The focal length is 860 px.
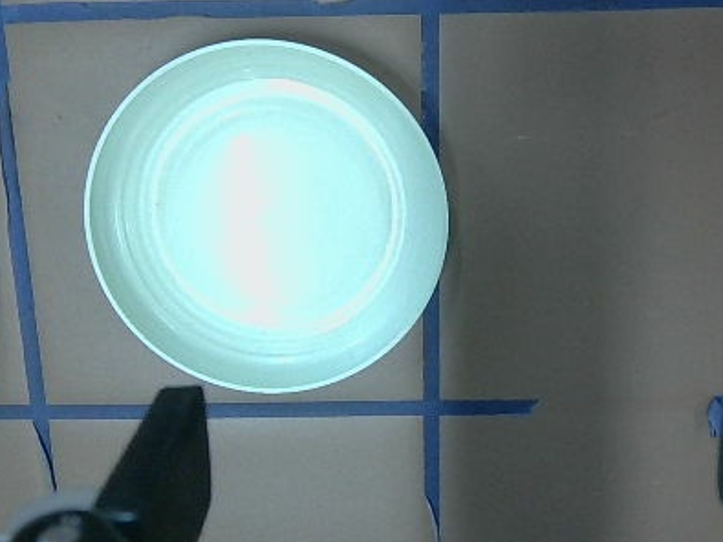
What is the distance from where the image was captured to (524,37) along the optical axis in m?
0.449

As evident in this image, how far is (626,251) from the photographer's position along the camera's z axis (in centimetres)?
48.4

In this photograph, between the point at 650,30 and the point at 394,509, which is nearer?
the point at 650,30

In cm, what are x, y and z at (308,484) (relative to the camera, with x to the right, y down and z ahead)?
(-3.2, 13.0, 54.0)

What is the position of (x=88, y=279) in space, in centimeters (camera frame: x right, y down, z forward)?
(-15.7, 0.4, 50.4)

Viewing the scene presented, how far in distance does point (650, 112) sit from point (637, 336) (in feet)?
0.431

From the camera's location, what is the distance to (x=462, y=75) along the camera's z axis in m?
0.457

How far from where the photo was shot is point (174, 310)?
49.5 cm

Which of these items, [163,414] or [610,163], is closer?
[163,414]

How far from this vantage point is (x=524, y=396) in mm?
515

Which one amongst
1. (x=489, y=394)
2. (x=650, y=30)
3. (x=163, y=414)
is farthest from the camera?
(x=489, y=394)

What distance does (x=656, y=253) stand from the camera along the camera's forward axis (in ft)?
1.585

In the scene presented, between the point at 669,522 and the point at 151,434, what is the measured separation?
0.483 meters

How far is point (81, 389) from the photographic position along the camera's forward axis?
1.731 ft

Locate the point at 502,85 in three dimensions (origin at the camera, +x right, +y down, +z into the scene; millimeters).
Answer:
(77, -101, 458)

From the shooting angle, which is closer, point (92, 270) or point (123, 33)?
point (123, 33)

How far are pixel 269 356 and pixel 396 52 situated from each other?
187mm

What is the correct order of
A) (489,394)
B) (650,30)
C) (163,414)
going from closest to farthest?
(163,414) → (650,30) → (489,394)

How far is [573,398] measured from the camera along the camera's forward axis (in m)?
0.514

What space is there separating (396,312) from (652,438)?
17.8cm

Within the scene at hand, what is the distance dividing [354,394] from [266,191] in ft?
0.441

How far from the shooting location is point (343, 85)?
1.462 feet

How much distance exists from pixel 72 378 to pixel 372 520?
0.663ft
